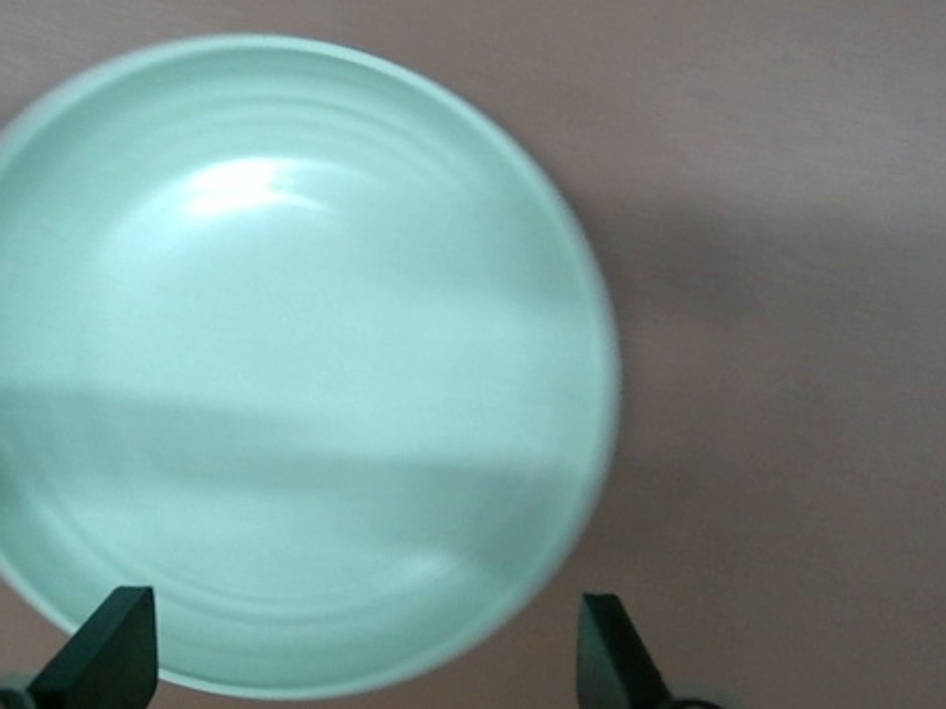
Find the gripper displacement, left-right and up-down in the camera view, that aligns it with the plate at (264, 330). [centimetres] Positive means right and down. [-4, -6]
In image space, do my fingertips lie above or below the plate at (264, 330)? below
